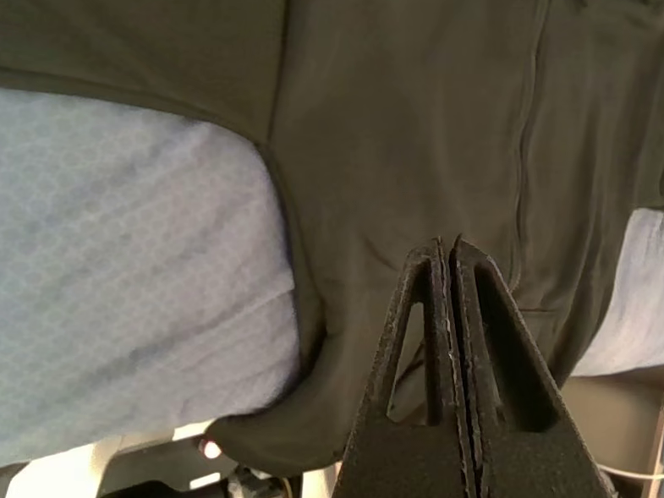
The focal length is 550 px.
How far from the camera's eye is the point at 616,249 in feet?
2.04

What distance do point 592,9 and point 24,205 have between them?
513 mm

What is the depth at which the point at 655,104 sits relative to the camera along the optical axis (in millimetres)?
622

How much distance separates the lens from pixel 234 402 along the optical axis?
1.233ft

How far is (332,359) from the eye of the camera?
0.35 m

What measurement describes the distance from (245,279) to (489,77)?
0.838ft

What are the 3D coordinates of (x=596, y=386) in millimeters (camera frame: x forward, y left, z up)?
(1311, -663, -346)

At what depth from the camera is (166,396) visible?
1.080 ft

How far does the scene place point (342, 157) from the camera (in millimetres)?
335

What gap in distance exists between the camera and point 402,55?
1.175 feet

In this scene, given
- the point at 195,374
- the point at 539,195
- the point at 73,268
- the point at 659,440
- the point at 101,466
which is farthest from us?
the point at 659,440

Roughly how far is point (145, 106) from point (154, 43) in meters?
0.03

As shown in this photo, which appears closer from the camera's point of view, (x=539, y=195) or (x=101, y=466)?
(x=539, y=195)

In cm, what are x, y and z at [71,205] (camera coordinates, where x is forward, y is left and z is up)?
(25.3, 11.0, 1.8)

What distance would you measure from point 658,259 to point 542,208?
0.43 metres

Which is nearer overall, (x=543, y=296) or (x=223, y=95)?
(x=223, y=95)

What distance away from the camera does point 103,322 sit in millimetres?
279

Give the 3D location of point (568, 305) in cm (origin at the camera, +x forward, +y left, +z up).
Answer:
(56.3, -25.1, -6.0)

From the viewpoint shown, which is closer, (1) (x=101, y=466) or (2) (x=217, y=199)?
(2) (x=217, y=199)

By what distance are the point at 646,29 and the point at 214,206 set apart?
0.54m

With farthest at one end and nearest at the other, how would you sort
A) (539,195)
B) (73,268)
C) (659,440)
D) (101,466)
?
(659,440), (101,466), (539,195), (73,268)

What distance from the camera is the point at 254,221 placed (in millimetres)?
315

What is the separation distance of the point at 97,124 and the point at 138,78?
2.6 cm
